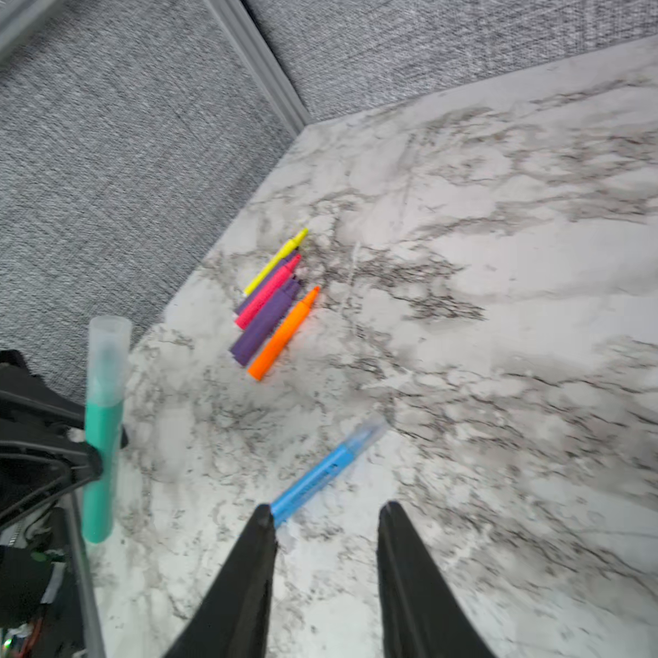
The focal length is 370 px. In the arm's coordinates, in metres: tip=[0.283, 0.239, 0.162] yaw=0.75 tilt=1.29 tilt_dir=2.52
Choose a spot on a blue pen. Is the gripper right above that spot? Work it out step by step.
Blue pen: pixel (318, 472)
Going straight down, the gripper lands at: (496, 614)
Offset right in the image ≈ -0.101 m
Offset up in the image ≈ 0.085 m
Image right, in the arm's axes = (cos(yaw), sin(yaw)) = (cos(0.75), sin(0.75)) = (0.732, 0.682)
Image up, in the arm's axes = (-sin(yaw), cos(yaw)) = (-0.682, 0.732)
Move = offset right * image right + offset up * image up = -0.101 * (0.732, 0.682) + 0.085 * (-0.682, 0.732) = (-0.132, -0.007) m
Goal = tip + move = (0.283, 0.239) + (-0.132, -0.007) = (0.151, 0.232) m
Length of the move = sqrt((-0.132)^2 + (-0.007)^2) = 0.132 m
Lined up (within 0.02 m)? 0.132 >= 0.02, so no
